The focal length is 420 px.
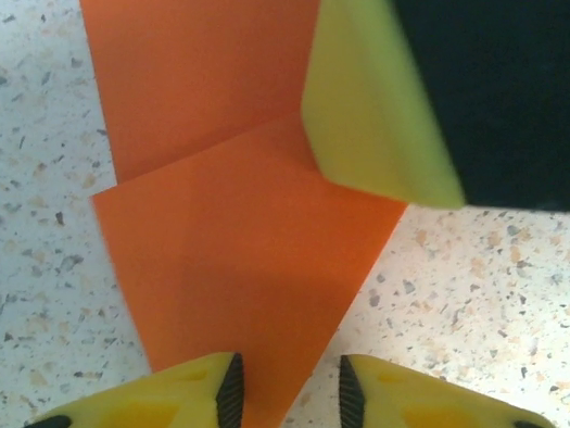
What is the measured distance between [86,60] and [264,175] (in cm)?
5.9

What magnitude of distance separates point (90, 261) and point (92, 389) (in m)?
0.033

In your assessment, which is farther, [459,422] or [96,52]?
[96,52]

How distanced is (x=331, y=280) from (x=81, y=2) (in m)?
0.103

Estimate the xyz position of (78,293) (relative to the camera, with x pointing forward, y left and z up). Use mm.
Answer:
(109, 54, -21)

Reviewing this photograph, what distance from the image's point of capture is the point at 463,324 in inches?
4.40

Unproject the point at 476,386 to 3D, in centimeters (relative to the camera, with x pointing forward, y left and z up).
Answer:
(11.0, -5.0, -4.5)

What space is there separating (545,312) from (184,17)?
0.419ft

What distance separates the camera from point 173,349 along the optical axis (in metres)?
0.107

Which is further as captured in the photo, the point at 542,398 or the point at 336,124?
the point at 542,398

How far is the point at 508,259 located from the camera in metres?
0.114

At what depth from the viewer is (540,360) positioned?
0.365 feet

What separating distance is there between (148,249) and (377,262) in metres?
0.060

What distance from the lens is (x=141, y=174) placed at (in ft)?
0.369

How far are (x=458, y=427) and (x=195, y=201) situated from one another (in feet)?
0.253

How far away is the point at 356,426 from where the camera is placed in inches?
2.88

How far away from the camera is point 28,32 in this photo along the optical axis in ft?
0.383

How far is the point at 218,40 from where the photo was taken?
11.7 centimetres

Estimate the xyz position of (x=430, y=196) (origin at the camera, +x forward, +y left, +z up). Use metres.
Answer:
(0.048, -0.017, 0.002)

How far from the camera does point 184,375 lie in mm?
78

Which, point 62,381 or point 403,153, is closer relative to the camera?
point 403,153
